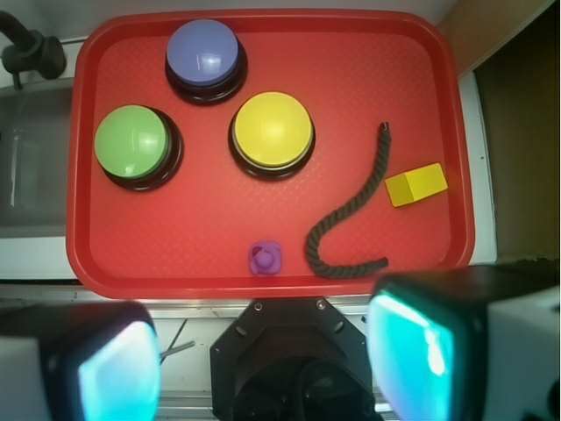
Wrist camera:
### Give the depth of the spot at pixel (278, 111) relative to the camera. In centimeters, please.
27.6 centimeters.

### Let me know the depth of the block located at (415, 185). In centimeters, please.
It's about 29.5 centimeters away.

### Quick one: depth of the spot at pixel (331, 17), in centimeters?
Maybe 30.9 centimeters.

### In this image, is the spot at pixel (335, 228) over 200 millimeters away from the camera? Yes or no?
Yes

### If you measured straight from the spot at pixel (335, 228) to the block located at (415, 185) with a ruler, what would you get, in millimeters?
94 millimeters

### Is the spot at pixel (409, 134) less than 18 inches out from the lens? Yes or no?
Yes

